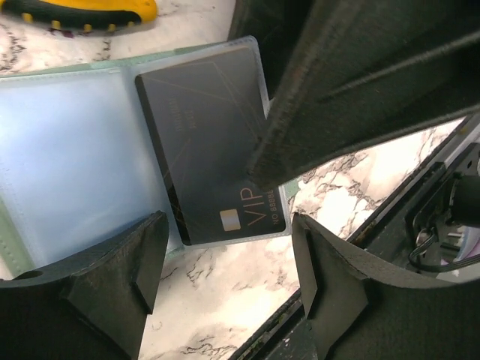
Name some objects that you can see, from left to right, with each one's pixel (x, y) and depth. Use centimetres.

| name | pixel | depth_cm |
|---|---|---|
| clear plastic card holder | [79, 164] | 12.5 |
| black VIP card | [205, 118] | 12.6 |

